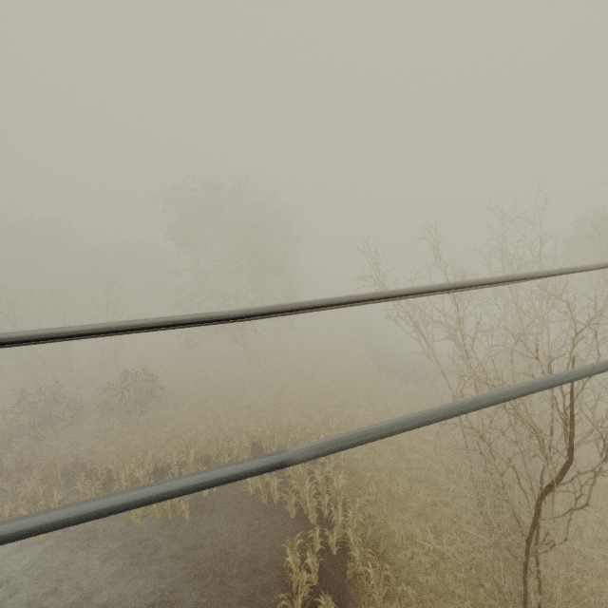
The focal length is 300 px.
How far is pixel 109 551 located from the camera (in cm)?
1278

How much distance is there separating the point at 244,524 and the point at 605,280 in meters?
17.8

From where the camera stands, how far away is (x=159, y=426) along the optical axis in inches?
824

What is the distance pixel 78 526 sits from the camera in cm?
1414

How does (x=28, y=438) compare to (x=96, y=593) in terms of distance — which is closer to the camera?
(x=96, y=593)

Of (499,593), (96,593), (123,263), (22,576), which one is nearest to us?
(499,593)

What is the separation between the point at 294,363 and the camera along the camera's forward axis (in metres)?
28.7

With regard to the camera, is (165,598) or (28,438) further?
(28,438)

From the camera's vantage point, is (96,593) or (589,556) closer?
(589,556)

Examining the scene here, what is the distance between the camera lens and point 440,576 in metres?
10.5

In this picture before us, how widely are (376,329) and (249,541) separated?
93.2 feet

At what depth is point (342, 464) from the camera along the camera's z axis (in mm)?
15484

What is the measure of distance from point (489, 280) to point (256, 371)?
88.1 ft

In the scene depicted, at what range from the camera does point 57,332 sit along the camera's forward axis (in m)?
1.88

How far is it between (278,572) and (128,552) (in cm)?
654

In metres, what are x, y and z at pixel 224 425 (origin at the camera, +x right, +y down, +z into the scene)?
(-5.39, 8.24, 20.67)

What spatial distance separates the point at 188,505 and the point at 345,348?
2036cm

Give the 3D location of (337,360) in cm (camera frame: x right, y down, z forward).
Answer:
(319, 535, 2877)

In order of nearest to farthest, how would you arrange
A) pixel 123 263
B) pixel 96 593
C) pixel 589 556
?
pixel 589 556, pixel 96 593, pixel 123 263

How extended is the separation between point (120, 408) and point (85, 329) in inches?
1053

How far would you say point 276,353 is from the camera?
32.2 m

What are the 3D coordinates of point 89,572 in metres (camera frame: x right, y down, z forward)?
(-8.47, 10.61, 12.02)
